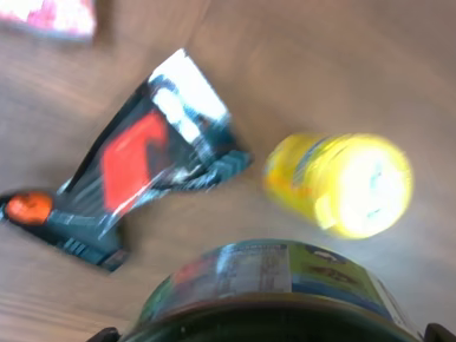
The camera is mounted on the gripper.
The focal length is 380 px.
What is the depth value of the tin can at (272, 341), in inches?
around 2.5 in
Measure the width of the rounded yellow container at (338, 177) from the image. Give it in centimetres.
around 5.4 cm
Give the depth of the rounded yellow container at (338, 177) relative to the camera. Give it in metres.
around 0.197 m
